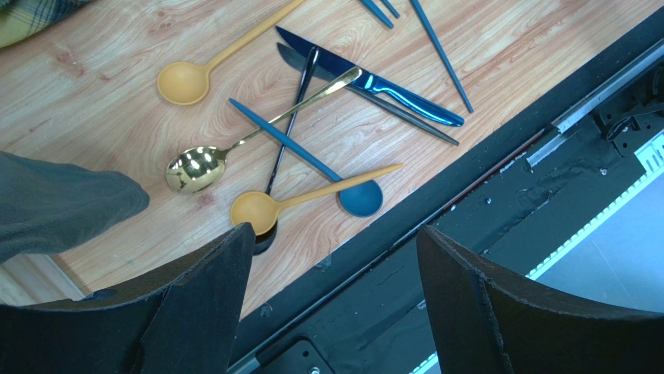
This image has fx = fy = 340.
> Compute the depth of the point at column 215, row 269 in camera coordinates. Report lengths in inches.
about 4.0 in
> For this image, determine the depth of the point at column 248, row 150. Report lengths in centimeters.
about 32.9 cm
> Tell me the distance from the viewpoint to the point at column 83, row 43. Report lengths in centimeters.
about 30.1 cm
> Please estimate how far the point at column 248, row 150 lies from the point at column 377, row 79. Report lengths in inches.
about 5.9 in
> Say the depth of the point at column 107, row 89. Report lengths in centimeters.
about 30.5 cm
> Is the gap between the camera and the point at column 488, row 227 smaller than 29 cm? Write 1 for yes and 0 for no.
0
